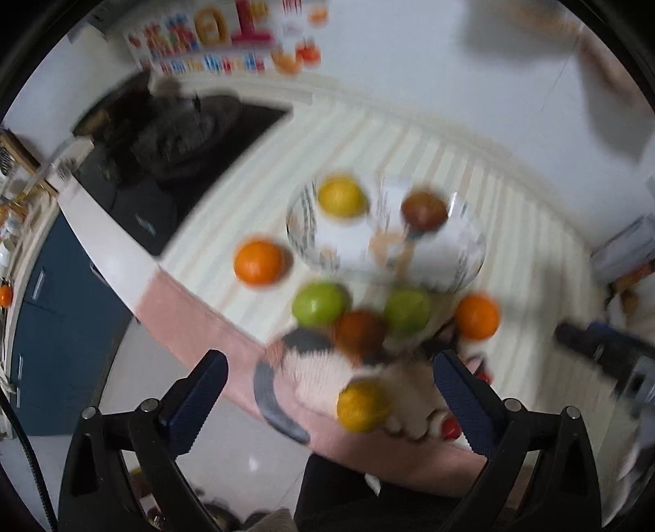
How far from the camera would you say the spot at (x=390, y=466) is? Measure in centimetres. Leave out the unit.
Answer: 24.7
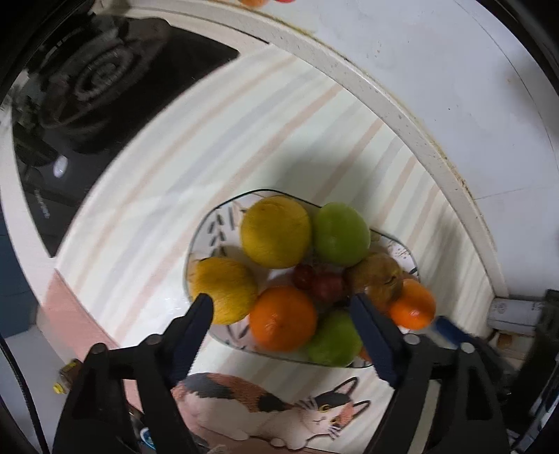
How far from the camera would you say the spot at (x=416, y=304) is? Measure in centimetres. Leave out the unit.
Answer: 18.4
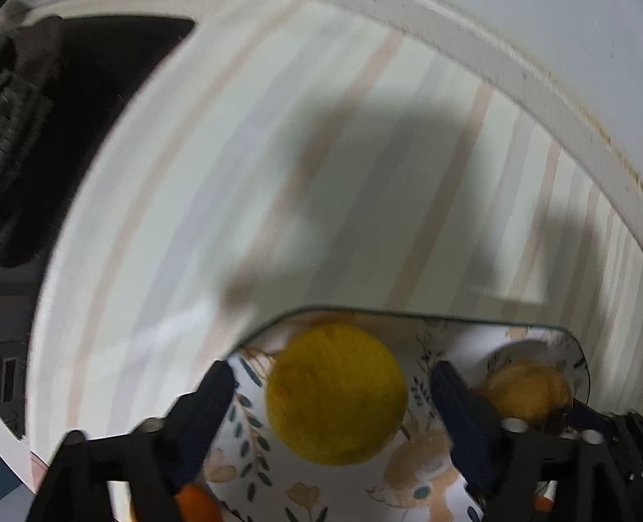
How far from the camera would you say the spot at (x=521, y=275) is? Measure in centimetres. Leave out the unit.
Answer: 17.8
